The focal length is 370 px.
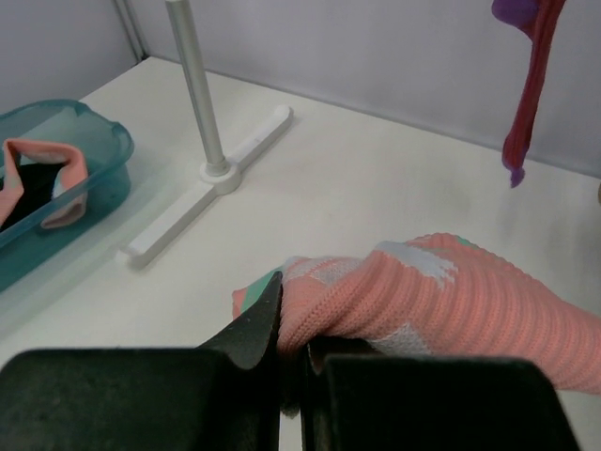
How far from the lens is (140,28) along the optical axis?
827 millimetres

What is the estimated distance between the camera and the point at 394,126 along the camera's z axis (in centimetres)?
62.2

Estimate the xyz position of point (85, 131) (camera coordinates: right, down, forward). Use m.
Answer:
(-0.332, -0.151, 0.563)

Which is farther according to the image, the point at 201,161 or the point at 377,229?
the point at 201,161

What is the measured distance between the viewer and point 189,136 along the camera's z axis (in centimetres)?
62.8

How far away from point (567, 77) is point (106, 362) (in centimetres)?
62.5

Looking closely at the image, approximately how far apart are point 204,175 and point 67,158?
0.196m

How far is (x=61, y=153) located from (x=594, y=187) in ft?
2.470

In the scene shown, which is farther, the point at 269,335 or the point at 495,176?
the point at 495,176

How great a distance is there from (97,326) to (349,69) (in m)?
0.548

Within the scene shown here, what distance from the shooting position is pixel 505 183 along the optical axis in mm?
525

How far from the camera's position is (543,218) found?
481 millimetres

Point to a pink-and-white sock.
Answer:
(432,292)

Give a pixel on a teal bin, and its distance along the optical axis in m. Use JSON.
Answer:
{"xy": [95, 160], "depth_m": 0.582}

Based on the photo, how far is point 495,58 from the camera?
0.512 metres

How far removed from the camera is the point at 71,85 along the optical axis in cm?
77.3

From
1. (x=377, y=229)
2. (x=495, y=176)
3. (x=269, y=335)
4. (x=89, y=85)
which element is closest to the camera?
(x=269, y=335)

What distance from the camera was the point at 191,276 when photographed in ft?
1.464

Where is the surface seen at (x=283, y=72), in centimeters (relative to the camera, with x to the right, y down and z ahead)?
(-3.4, -30.3, 71.4)
